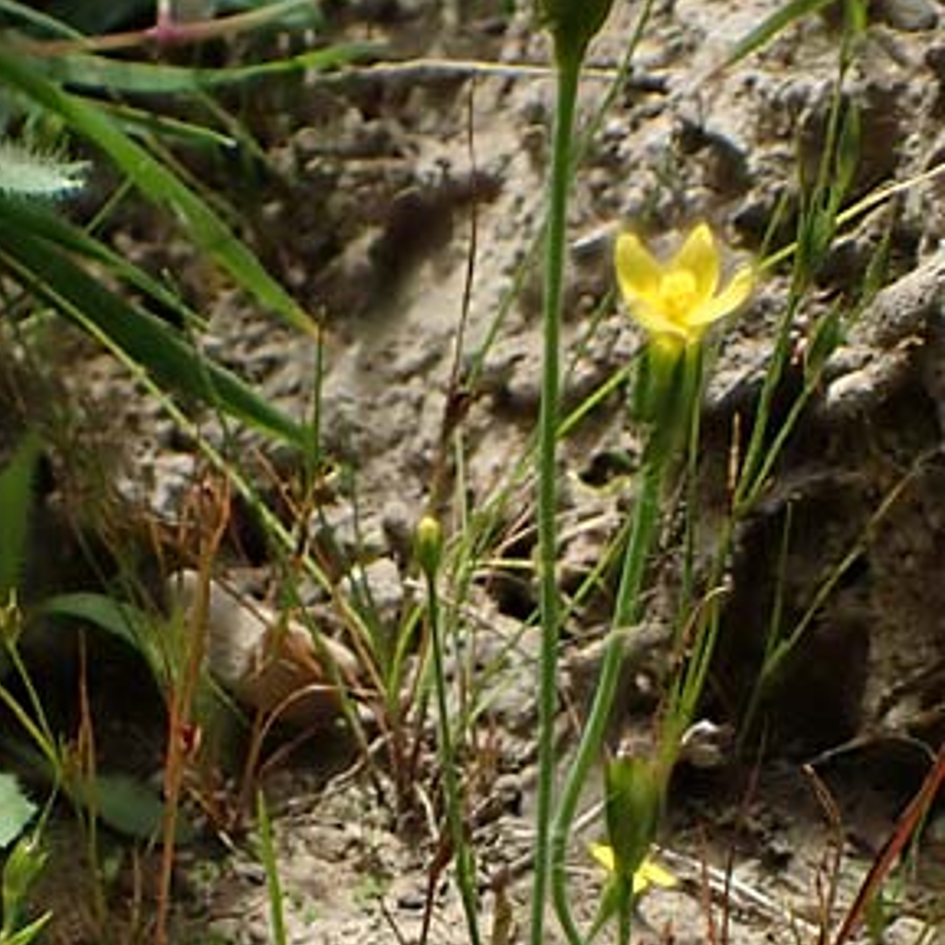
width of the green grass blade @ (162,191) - 2 mm
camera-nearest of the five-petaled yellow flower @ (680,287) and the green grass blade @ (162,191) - the five-petaled yellow flower
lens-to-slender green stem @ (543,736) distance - 142 mm
